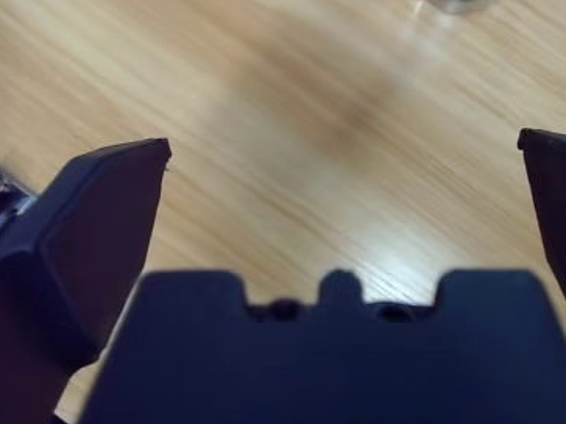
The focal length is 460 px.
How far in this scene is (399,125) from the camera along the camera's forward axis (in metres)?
0.325

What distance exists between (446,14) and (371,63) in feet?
0.222

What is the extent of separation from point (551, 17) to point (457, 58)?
79mm

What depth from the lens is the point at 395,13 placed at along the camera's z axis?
32.5 centimetres

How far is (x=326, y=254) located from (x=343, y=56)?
0.474ft

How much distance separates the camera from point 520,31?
316 millimetres

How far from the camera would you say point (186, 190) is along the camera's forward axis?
340 millimetres

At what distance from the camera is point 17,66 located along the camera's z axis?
1.154 feet

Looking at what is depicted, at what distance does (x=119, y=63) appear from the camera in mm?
345

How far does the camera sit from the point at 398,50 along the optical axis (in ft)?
1.066

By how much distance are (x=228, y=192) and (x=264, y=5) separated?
0.141 m

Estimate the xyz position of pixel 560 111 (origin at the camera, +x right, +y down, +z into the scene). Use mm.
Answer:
(203, -73, 313)

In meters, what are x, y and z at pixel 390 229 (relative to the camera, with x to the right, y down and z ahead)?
(0.076, 0.013, 0.325)

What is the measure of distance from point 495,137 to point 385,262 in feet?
0.396

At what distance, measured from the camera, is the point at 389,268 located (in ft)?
1.066

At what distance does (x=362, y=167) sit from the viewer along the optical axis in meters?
0.327

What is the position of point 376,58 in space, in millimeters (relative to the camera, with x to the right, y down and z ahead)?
(68, -113, 326)

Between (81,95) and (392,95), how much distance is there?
0.734ft
